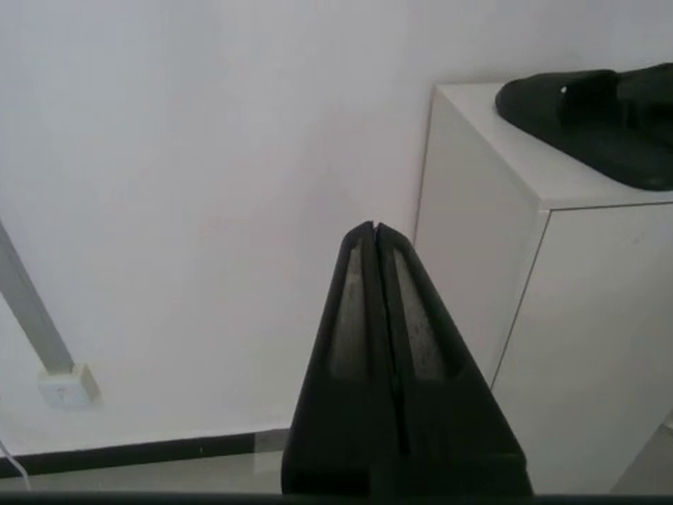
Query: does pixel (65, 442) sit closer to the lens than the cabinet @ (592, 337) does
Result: no
